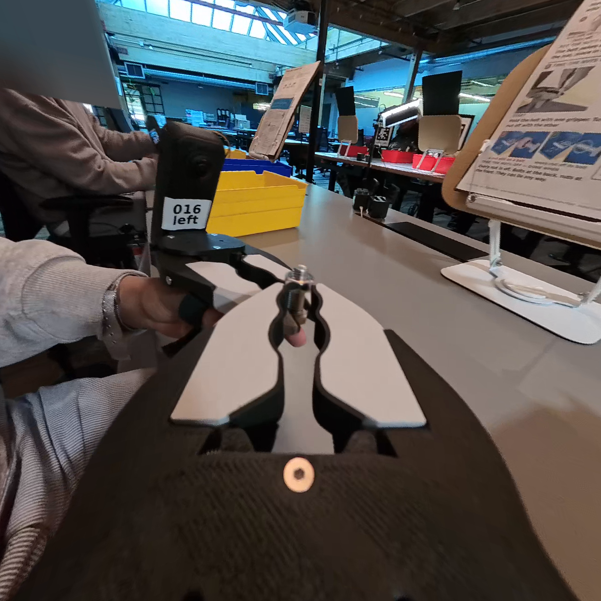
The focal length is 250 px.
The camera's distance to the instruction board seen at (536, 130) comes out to 344 millimeters.
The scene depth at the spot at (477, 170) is 391 millimeters.
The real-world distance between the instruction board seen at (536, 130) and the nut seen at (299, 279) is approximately 439 millimeters.
